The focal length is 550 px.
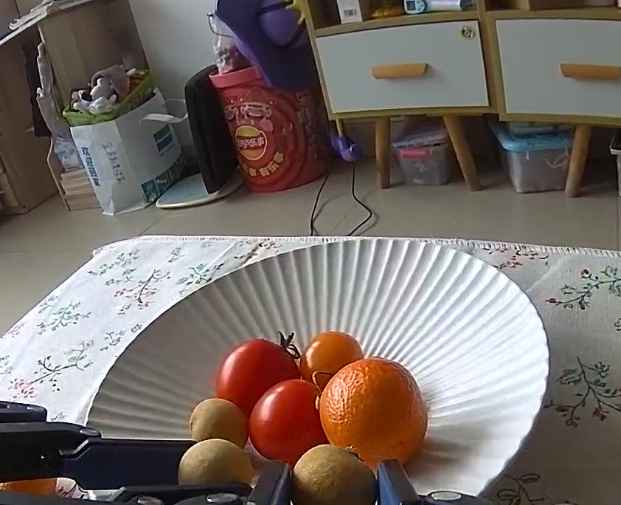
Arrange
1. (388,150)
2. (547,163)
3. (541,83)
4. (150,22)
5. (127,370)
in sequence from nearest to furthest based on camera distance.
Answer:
1. (127,370)
2. (541,83)
3. (547,163)
4. (388,150)
5. (150,22)

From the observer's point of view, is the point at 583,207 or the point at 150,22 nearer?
the point at 583,207

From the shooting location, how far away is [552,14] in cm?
88.7

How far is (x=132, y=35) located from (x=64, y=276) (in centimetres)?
86.2

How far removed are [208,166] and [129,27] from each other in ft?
2.29

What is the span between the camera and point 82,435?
172mm

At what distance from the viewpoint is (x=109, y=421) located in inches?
9.22

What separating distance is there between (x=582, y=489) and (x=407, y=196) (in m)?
1.08

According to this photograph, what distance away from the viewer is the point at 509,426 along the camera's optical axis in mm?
174

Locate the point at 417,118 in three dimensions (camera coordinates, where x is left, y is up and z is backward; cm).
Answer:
(-23.7, 30.9, -121.2)

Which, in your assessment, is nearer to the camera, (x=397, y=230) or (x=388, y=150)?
(x=397, y=230)

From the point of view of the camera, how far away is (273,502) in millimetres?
105

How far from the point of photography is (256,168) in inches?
56.62

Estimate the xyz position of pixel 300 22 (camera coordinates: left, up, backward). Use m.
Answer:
(0.026, 0.539, -1.204)

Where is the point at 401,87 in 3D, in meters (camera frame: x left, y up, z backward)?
(-0.187, 0.352, -1.115)

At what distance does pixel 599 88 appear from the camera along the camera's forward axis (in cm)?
91.5

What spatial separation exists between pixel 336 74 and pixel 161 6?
0.77 meters

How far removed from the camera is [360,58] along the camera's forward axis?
3.683ft

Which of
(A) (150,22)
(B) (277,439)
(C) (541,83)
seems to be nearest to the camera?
(B) (277,439)

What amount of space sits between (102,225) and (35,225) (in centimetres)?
44.6

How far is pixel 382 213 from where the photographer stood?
3.912 ft

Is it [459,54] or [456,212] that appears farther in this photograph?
[456,212]

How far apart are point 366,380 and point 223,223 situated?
1.21 m
